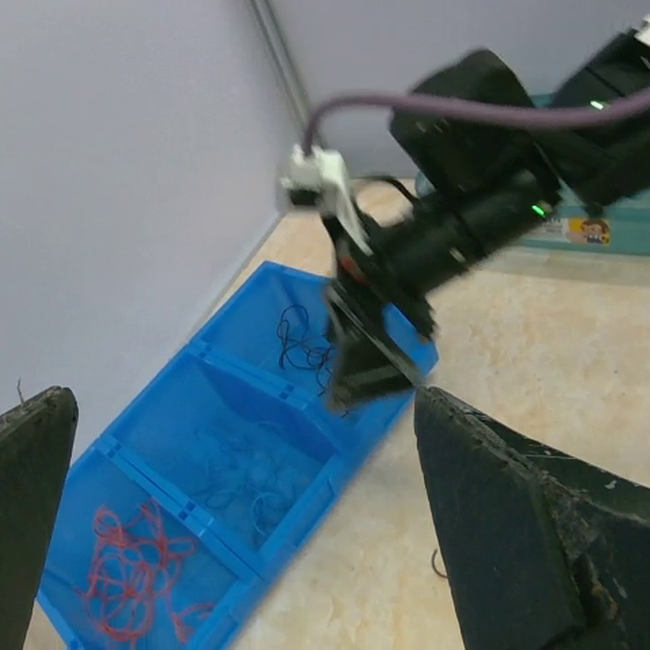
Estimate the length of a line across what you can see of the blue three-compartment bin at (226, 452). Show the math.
Physical span ≈ 25.0 cm
Edge pixels: (126, 409), (304, 544)
Span in the image = √((304 − 126)² + (544 − 409)²) = 223 px
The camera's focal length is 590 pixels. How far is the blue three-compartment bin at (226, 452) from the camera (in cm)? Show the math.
Depth = focal length × physical span ÷ span in the image = 590 × 25.0 ÷ 223 = 66.1 cm
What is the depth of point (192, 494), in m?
0.69
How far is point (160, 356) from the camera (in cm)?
91.3
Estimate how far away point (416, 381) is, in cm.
39.6
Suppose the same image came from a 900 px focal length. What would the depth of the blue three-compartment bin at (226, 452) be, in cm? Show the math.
Depth = focal length × physical span ÷ span in the image = 900 × 25.0 ÷ 223 = 100.9 cm
